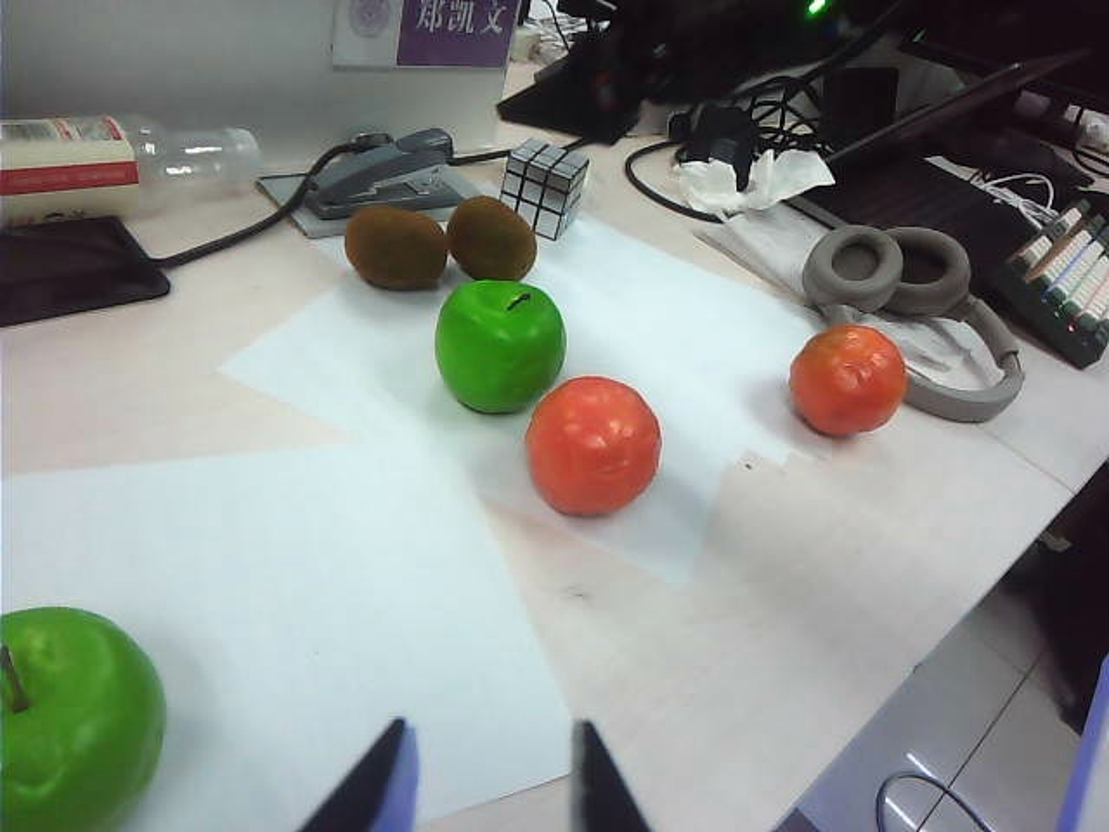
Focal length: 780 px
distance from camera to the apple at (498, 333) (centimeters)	45.0
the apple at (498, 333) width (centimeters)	7.6
